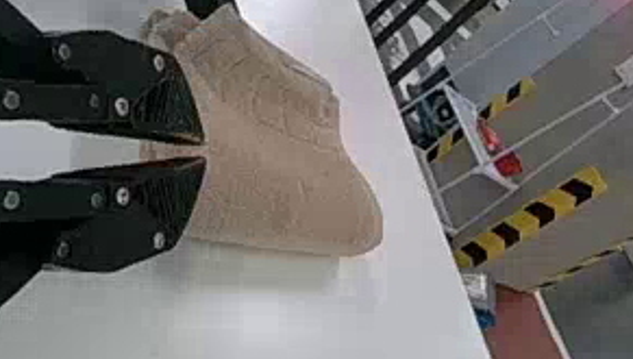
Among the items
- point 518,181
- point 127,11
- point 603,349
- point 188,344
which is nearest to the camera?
point 188,344

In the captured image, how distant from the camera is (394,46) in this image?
377.0cm

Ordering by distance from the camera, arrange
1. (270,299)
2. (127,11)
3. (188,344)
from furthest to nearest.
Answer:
(127,11) → (270,299) → (188,344)

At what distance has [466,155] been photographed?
246.8cm

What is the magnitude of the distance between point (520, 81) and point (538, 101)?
16.9 cm

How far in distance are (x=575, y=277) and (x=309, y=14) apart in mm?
3811

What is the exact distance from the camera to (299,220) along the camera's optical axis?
1.113 feet

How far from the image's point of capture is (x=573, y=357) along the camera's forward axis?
2.728 meters

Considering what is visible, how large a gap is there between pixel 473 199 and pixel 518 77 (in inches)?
27.10

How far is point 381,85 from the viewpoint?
67.9cm

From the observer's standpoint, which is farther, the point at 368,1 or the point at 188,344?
the point at 368,1

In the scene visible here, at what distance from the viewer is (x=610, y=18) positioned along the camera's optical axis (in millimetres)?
2044

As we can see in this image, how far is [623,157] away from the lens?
1.846 metres

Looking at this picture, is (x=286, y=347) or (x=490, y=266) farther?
(x=490, y=266)

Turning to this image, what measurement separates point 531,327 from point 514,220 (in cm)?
82.0

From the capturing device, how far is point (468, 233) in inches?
90.53

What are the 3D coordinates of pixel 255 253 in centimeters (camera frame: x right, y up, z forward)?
(-4.3, -5.2, 34.8)

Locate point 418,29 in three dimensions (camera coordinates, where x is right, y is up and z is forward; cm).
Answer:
(107.3, 157.8, 479.0)

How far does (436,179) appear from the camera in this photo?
259.6 centimetres

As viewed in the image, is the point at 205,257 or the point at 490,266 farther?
the point at 490,266

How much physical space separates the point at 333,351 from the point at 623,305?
492.4cm

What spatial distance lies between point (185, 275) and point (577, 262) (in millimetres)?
2709

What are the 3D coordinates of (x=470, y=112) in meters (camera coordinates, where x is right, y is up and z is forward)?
(0.769, 0.336, 2.274)
